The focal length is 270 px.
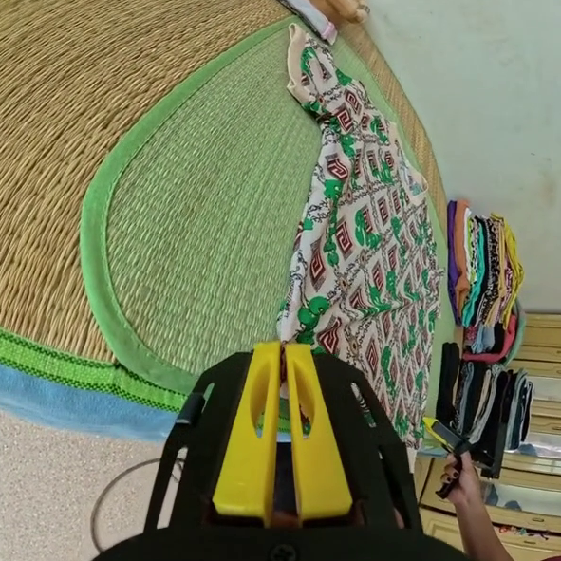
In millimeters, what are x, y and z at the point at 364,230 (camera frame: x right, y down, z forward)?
(149, -96, 478)

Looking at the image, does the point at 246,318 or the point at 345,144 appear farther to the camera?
the point at 345,144

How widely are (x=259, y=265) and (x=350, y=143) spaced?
1.081 ft

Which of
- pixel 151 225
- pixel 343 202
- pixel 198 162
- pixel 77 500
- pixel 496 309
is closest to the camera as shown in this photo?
pixel 151 225

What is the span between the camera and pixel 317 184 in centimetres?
36.9

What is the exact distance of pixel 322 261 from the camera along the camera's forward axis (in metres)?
0.354

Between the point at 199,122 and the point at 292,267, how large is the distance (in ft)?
0.612

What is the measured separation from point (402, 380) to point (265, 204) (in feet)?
1.671

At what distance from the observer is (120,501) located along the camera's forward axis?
619 millimetres

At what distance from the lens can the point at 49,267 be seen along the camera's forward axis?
0.468 feet

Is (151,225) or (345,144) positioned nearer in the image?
(151,225)

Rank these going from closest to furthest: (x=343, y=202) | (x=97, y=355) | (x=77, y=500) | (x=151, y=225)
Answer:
(x=97, y=355)
(x=151, y=225)
(x=343, y=202)
(x=77, y=500)

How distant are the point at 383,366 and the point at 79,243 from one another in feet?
1.673

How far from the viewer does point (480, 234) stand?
46.32 inches

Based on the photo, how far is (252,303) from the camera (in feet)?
0.854

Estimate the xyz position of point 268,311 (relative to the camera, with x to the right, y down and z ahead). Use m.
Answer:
(-0.013, 0.032, 0.274)

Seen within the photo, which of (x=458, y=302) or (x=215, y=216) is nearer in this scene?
(x=215, y=216)

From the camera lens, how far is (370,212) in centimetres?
51.3

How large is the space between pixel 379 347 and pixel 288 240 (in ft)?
0.966

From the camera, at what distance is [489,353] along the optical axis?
151.6cm

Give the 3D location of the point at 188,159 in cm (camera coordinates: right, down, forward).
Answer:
(-8.3, -11.5, 23.5)

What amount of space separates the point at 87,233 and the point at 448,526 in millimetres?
2617

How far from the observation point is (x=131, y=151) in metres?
0.195
